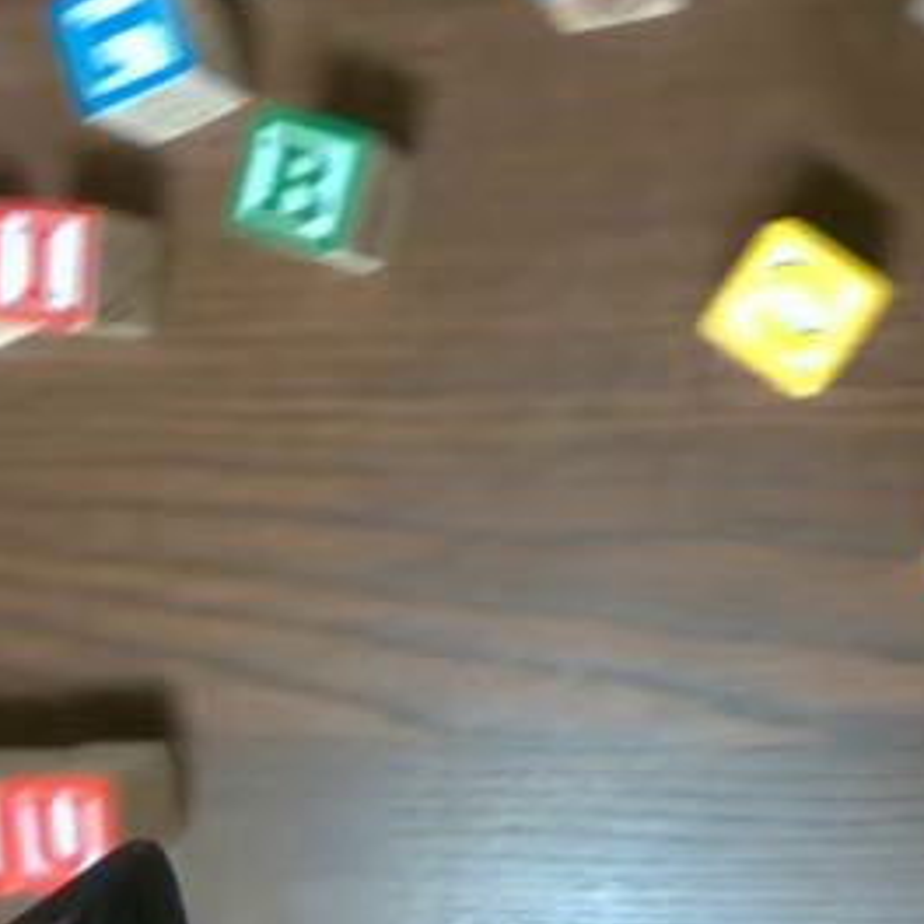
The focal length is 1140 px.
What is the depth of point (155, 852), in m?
0.092
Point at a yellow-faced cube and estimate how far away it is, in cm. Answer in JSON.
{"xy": [803, 295], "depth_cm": 24.8}
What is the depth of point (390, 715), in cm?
30.4
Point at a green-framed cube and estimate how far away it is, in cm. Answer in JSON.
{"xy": [320, 166], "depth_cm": 26.5}
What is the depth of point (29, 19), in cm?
30.7
